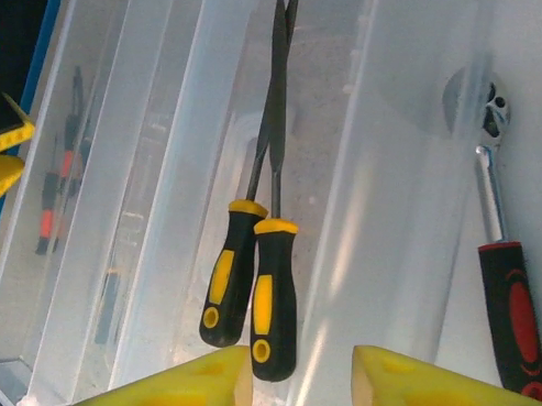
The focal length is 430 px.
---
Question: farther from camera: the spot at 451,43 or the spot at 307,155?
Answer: The spot at 451,43

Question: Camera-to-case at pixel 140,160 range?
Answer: 0.198 m

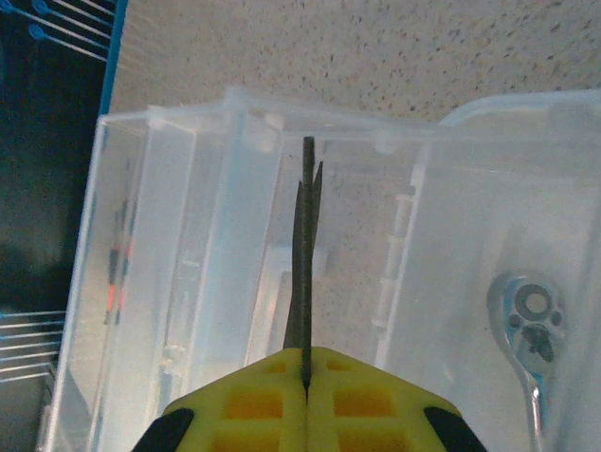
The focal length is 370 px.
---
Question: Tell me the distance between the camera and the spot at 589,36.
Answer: 0.158 m

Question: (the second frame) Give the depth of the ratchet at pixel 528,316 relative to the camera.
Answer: 0.146 m

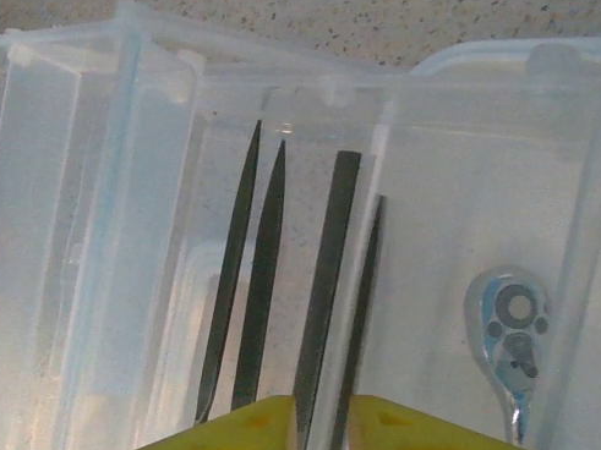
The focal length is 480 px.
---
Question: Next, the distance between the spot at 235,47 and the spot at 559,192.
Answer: 0.120 m

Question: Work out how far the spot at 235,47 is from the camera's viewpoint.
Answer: 0.117 m

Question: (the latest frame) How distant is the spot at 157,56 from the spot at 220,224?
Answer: 0.159 m

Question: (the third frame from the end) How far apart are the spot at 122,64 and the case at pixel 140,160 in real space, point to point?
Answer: 0.043 m

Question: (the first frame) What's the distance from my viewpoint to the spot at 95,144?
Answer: 0.195 m

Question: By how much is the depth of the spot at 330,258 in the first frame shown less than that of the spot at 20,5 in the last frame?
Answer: 0.283 m

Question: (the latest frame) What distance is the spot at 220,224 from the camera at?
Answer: 0.262 m

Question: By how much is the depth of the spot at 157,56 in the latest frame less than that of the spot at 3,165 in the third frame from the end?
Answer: 0.278 m

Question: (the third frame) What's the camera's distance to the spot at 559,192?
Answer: 0.163 m

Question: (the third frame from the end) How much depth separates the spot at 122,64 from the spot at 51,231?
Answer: 0.034 m

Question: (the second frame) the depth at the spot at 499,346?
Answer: 0.155 m

